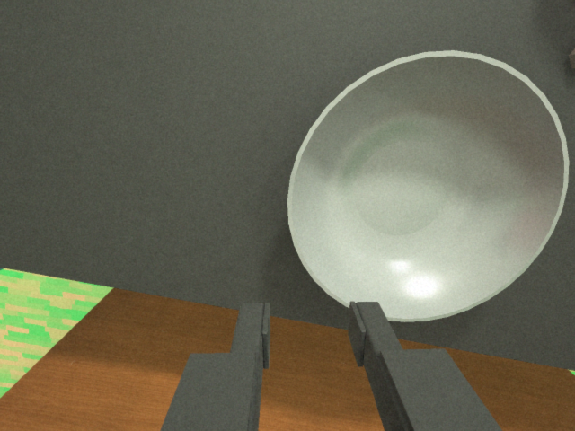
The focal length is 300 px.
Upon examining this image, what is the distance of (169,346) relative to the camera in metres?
0.469

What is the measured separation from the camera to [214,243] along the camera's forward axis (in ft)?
0.887

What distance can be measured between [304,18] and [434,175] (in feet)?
0.516

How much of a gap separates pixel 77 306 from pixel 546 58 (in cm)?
150.3

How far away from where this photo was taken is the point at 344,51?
0.735 feet

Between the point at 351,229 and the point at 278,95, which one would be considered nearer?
the point at 278,95

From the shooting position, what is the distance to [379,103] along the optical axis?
0.216 metres

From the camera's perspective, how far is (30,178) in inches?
9.92

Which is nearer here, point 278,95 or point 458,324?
point 278,95

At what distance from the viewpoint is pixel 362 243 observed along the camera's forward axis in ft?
0.863

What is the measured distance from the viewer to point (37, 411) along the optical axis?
341 millimetres

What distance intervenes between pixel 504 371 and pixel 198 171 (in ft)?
2.254

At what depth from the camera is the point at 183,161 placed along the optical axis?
24.8 centimetres

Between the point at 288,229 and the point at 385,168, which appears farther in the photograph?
the point at 288,229

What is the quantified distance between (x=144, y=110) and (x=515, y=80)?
0.846ft

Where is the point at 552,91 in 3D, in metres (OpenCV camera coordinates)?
(0.204, -0.096, 0.233)

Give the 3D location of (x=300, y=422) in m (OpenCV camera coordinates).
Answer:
(0.017, 0.272, 0.396)
